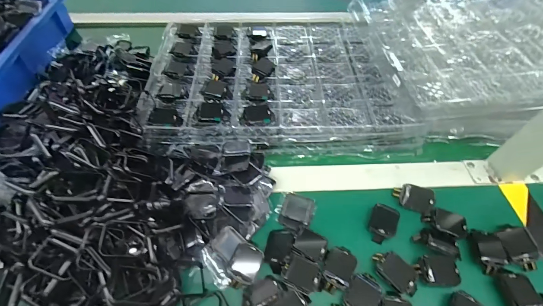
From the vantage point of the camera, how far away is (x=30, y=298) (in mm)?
290

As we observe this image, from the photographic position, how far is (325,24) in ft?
1.904

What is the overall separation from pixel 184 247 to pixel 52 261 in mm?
143

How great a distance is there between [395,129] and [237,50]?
1.014 ft

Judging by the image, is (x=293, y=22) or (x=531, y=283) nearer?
(x=531, y=283)

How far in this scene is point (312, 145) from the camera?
17.71 inches

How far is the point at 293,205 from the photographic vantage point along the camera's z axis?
1.229 feet

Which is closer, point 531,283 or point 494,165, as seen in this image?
point 531,283

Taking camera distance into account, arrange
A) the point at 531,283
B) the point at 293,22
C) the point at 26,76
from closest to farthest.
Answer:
the point at 531,283, the point at 26,76, the point at 293,22

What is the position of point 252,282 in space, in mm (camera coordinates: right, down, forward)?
(-22, 145, 316)

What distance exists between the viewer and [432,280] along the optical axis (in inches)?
12.61

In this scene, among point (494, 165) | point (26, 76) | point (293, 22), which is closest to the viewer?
point (494, 165)

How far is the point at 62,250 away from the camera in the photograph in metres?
0.304

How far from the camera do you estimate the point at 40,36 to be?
50.4cm

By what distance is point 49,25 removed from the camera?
0.526m

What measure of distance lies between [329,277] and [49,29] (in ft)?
2.153

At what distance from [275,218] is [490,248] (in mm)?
260

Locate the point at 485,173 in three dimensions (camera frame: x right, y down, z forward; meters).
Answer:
(0.317, 0.030, 0.424)

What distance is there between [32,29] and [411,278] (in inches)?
27.61

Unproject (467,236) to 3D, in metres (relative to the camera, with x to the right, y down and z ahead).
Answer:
(0.242, 0.103, 0.355)

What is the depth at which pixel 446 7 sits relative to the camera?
50.9cm

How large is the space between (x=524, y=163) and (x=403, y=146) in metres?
0.147

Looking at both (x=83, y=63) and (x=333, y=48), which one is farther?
(x=333, y=48)
